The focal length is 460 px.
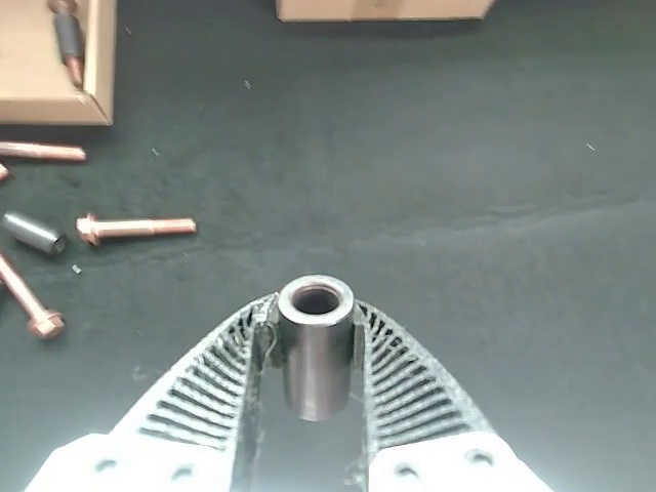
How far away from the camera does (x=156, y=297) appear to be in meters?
0.323

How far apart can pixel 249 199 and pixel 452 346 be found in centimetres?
18.8

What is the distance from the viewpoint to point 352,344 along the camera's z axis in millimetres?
131

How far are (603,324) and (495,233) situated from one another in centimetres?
10.8

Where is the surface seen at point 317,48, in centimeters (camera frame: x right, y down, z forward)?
(-1.9, -16.7, 39.1)

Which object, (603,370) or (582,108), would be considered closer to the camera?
(603,370)

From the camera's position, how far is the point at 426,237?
1.189 ft

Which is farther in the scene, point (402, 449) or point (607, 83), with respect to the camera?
point (607, 83)

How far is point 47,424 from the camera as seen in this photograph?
0.294m

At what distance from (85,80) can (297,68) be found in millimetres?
158

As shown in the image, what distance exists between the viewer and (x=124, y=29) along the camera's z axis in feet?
1.218

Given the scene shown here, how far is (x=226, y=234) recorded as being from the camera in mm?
342

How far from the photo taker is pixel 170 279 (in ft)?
1.075

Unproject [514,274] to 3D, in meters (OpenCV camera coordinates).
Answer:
(0.137, 0.022, 0.364)

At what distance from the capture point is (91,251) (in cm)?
32.5

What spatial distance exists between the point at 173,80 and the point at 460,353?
0.305 meters

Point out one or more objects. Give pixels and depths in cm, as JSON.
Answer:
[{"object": "dark sleeve", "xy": [317, 370], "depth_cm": 12.8}]

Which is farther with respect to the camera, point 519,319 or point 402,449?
point 519,319
